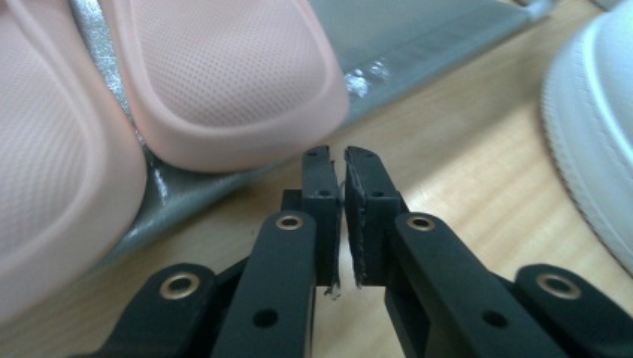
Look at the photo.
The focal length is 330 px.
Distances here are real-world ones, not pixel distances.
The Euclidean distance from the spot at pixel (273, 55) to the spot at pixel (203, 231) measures 7.4 cm.
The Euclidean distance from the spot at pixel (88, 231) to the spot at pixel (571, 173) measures 19.4 cm.
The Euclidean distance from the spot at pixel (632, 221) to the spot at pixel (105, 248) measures 19.4 cm.
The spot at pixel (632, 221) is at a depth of 12.9 cm.
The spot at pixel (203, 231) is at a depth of 12.6 cm.
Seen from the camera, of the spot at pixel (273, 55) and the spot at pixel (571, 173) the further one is the spot at pixel (571, 173).
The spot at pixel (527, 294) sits 5.4 cm from the camera.
